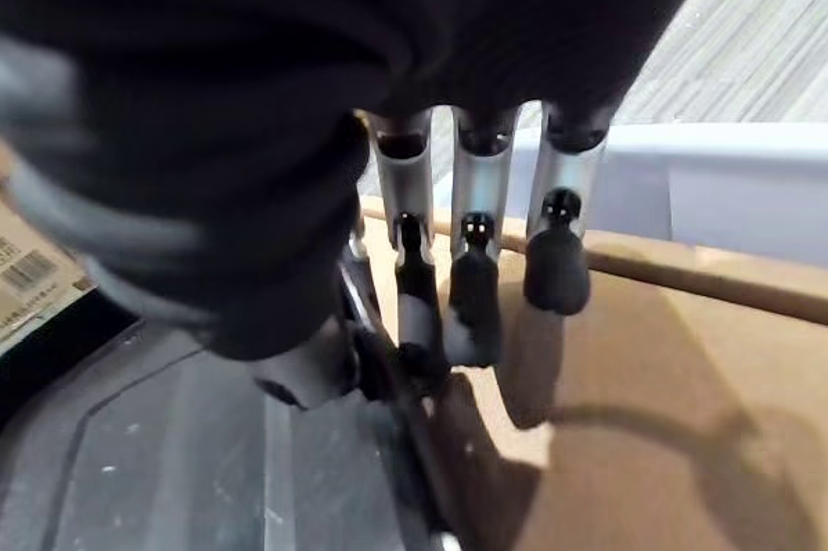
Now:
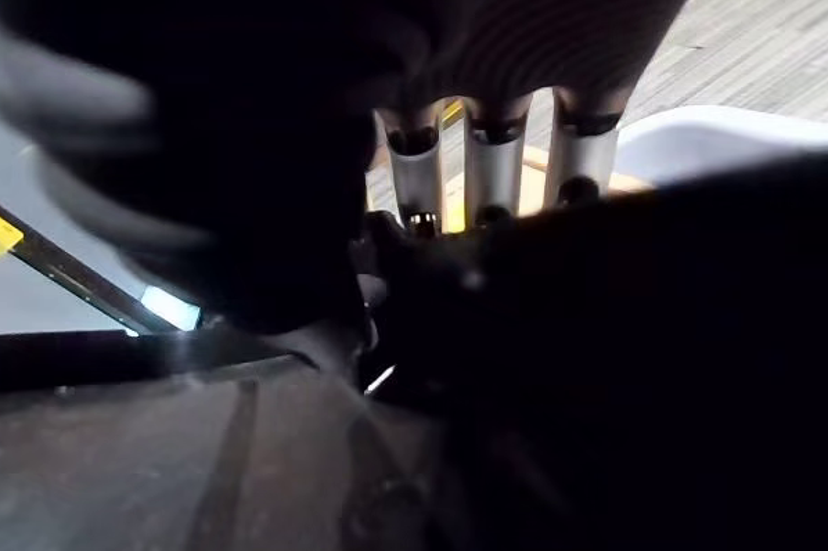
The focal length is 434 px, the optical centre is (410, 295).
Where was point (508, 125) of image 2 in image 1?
on the gripper
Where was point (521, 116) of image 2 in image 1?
on the gripper
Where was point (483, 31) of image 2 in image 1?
on the gripper
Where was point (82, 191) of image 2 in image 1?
on the gripper
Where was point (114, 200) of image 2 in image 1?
on the gripper
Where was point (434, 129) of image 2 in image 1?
on the gripper
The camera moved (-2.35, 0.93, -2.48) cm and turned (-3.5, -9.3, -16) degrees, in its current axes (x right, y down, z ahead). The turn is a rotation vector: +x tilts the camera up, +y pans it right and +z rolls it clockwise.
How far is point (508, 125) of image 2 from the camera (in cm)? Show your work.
Same point in image 1: it moves with the camera, so can't triangulate
Estimated depth ~ 10.3 cm
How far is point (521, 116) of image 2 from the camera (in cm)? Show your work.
Same point in image 1: it moves with the camera, so can't triangulate
Estimated depth ~ 10.1 cm
